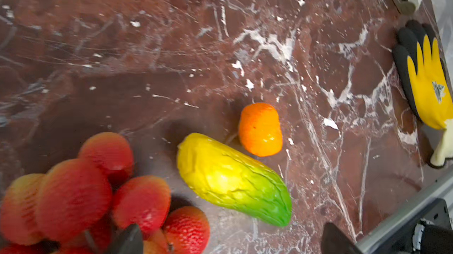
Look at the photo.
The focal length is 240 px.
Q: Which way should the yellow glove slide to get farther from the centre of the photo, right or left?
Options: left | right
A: right
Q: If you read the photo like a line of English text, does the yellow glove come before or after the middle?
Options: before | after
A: after
